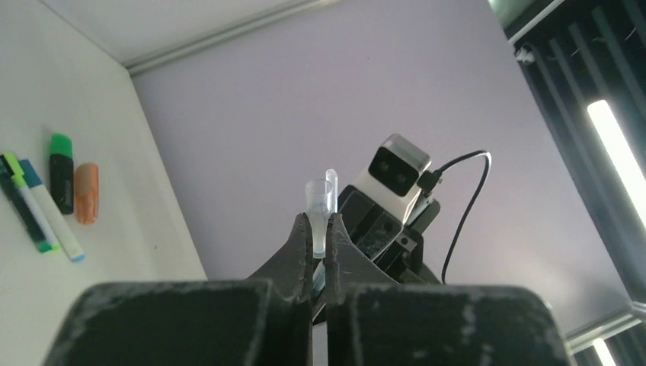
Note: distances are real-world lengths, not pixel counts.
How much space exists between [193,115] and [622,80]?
7.591 ft

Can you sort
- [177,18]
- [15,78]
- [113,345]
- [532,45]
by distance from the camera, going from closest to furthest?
1. [113,345]
2. [15,78]
3. [177,18]
4. [532,45]

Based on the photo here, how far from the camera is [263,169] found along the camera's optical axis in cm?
80.0

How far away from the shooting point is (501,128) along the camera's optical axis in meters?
0.848

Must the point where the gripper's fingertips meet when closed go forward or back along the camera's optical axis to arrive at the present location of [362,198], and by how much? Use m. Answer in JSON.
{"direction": "forward", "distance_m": 0.127}

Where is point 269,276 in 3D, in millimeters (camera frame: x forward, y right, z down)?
(81, -14, 23)

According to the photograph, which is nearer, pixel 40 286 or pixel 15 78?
pixel 40 286

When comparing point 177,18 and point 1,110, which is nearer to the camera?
point 1,110

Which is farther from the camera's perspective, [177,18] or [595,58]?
[595,58]

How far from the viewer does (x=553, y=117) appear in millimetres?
2116

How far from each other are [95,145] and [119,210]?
0.107m

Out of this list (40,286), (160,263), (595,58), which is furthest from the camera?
(595,58)

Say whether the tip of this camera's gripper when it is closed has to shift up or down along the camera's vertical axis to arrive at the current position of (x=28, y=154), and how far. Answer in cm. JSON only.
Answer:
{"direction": "up", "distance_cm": 5.1}

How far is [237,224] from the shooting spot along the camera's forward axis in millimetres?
784

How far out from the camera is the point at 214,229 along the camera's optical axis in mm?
778

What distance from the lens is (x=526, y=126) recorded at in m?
0.852

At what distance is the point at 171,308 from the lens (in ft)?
0.106

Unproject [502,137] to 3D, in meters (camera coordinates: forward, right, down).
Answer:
(0.846, 0.462, -0.121)

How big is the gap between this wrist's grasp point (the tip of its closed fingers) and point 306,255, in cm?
5.2

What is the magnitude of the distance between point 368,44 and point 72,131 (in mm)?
672

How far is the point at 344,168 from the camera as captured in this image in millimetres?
815

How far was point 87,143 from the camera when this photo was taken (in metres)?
0.479

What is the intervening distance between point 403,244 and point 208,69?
2.324 ft

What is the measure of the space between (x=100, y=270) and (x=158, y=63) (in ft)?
1.883

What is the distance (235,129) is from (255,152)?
0.249 feet

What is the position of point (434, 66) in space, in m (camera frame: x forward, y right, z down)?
(0.852, 0.287, -0.307)

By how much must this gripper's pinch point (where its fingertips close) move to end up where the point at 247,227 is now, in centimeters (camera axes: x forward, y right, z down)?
(63.6, -18.2, 8.6)
